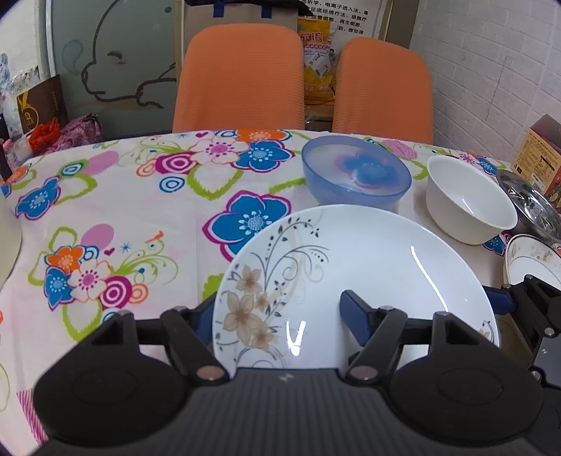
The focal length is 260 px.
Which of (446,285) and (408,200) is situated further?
(408,200)

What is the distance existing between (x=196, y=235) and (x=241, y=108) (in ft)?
1.87

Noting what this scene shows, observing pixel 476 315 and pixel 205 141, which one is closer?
pixel 476 315

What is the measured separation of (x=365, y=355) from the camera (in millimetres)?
69

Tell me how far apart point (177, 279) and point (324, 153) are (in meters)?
0.17

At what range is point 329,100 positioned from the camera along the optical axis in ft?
3.33

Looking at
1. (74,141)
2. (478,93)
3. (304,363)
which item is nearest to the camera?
(304,363)

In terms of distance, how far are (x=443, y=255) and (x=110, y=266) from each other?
9.93 inches

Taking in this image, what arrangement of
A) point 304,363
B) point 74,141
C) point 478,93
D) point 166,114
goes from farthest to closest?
point 166,114 > point 74,141 > point 478,93 > point 304,363

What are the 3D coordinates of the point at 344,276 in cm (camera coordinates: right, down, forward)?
(3.8, 3.0, 17.6)

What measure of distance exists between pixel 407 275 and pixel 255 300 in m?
0.11

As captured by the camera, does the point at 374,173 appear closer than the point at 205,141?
Yes

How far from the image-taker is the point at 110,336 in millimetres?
74

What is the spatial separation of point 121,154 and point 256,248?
0.25 meters

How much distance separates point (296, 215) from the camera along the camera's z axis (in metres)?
0.18

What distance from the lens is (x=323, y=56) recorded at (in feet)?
2.94

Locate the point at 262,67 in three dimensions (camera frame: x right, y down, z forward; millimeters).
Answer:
(-71, -444, 595)

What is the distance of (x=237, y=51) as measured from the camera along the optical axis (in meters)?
0.57

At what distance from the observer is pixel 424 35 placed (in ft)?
2.65

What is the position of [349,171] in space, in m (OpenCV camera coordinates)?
(0.062, -0.064, 0.262)

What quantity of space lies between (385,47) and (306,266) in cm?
80.7

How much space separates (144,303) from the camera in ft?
0.49

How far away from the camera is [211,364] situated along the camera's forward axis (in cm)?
6.4
